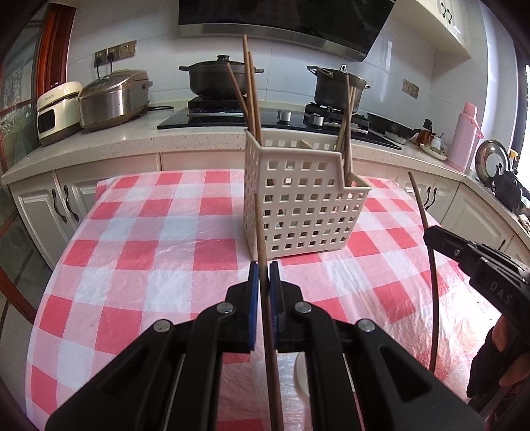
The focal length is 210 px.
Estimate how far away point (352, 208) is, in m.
0.240
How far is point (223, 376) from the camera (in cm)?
14.0
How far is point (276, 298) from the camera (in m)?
0.085
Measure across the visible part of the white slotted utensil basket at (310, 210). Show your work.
Actual span ≈ 16.0 cm
Opposite edges: (306, 252), (308, 132)
Span in pixels = sqrt((308 - 306)^2 + (252 - 132)^2) = 120 px
